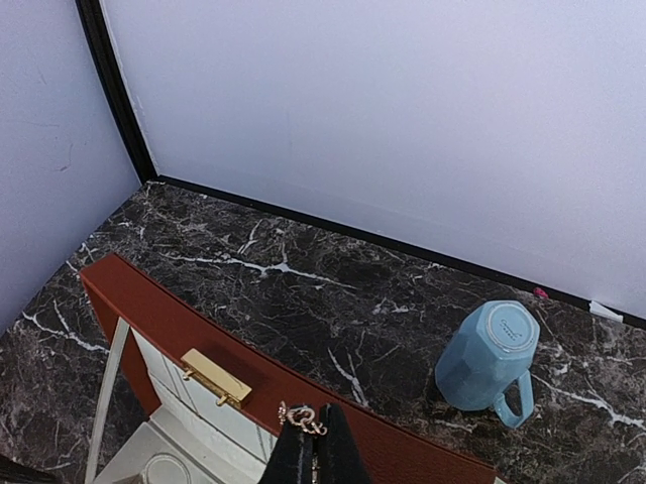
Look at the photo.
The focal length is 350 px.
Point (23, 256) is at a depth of 44.5cm.
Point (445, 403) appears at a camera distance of 31.4cm.
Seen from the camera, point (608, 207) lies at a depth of 29.9cm.
